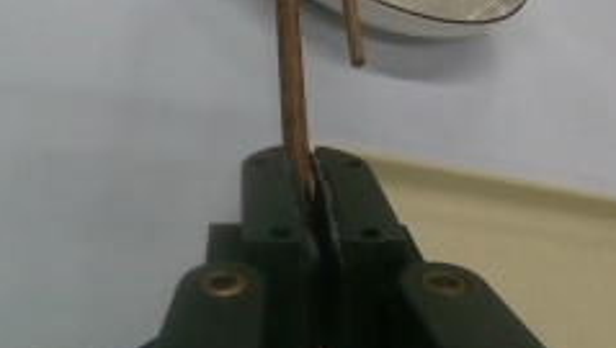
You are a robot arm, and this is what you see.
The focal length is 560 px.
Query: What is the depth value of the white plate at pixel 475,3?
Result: 12.0 inches
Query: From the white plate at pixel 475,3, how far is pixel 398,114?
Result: 3.9 inches
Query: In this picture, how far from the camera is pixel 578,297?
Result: 8.8 inches
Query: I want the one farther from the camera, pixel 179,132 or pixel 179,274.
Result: Pixel 179,132
